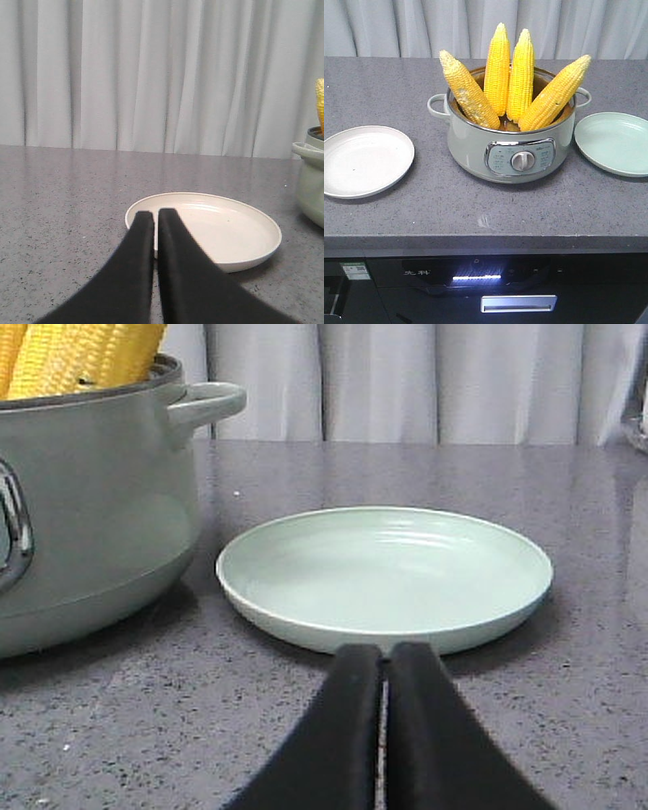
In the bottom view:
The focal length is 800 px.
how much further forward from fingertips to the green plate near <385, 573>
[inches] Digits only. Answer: 13.9
